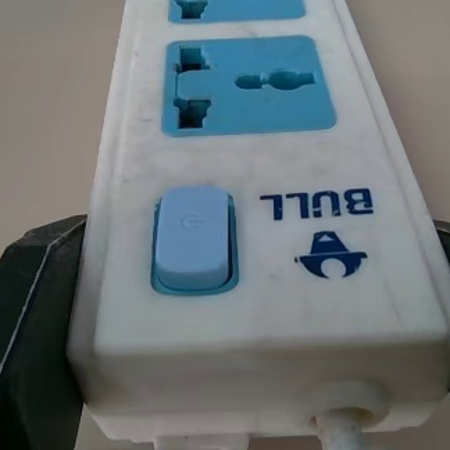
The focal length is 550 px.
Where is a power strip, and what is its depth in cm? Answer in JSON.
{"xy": [265, 290], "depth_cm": 7.5}
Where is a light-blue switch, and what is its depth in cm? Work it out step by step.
Location: (192, 245)
Edge pixels: (156, 238), (229, 238)
Apparent span = 229 - 156 = 73 px
True span: about 1.1 cm
Distance = focal length * true span / apparent span = 550 * 1.1 / 73 = 8.3 cm
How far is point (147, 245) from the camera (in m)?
0.08
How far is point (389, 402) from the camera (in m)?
0.08
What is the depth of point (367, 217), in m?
0.08
